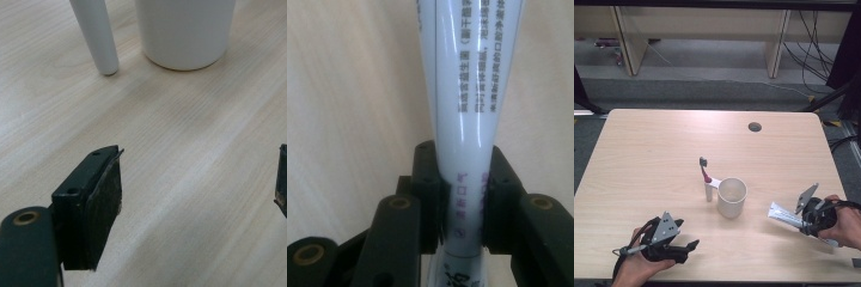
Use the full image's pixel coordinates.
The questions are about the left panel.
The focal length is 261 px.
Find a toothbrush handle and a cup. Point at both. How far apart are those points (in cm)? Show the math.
Toothbrush handle: at (96, 36), depth ≈ 17.0 cm
Cup: at (184, 29), depth ≈ 17.1 cm
Offset in the image plane ≈ 5.8 cm
Depth offset = 17.1 − 17.0 = 0.1 cm
Distance = √(offset in the image plane² + depth offset²) = √(5.8² + 0.1²) = 5.8 cm
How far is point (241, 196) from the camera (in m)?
0.143
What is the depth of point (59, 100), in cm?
18.7
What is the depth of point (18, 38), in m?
0.231
